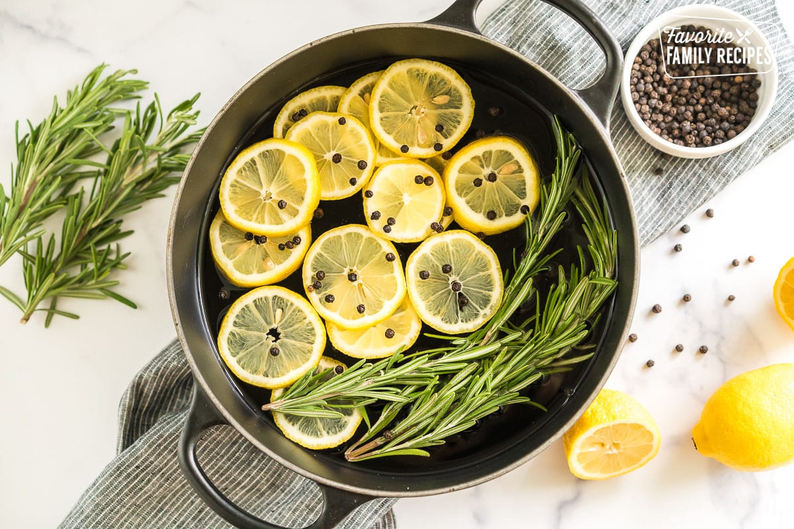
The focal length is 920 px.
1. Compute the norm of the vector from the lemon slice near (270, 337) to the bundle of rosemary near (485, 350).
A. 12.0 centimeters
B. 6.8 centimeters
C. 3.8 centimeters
A. 12.0 centimeters
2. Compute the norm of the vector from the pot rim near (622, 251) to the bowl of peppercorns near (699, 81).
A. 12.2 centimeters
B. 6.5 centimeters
A. 12.2 centimeters
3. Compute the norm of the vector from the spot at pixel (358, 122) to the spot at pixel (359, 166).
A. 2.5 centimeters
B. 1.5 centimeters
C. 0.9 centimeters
A. 2.5 centimeters
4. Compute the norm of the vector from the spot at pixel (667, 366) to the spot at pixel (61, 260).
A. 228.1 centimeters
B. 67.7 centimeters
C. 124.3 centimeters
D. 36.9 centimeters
D. 36.9 centimeters
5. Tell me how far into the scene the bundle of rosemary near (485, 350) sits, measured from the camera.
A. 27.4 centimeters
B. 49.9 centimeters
B. 49.9 centimeters
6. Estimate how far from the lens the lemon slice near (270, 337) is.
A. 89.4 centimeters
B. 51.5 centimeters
B. 51.5 centimeters
